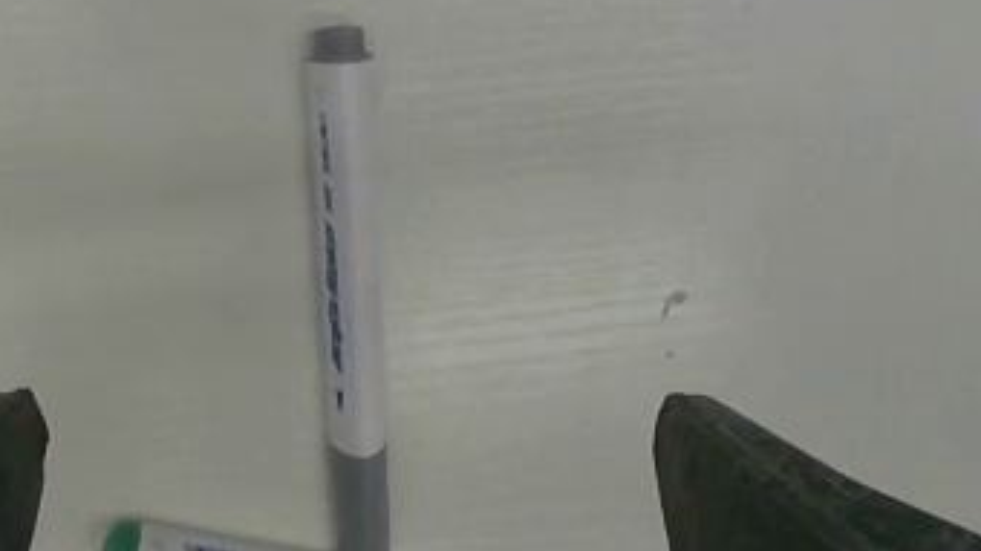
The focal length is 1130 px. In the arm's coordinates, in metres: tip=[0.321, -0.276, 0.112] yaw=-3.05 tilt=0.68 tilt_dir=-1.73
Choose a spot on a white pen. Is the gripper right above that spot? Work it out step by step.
White pen: pixel (341, 73)
Going straight down, the gripper lands at: (277, 267)
Gap right in the image ≈ 0.014 m
Gap up in the image ≈ 0.040 m
Image right, in the arm's axes = (cos(yaw), sin(yaw)) = (cos(-3.05), sin(-3.05)) = (-0.996, -0.091)
Image up, in the arm's axes = (-sin(yaw), cos(yaw)) = (0.091, -0.996)
Move = gap right × image right + gap up × image up = 0.014 × (-0.996, -0.091) + 0.040 × (0.091, -0.996) = (-0.010, -0.041) m
Goal = tip + move = (0.321, -0.276) + (-0.010, -0.041) = (0.311, -0.317) m
Length of the move = √((-0.010)² + (-0.041)²) = 0.042 m
Lined up (within 0.02 m)? 0.042 ≥ 0.02, so no
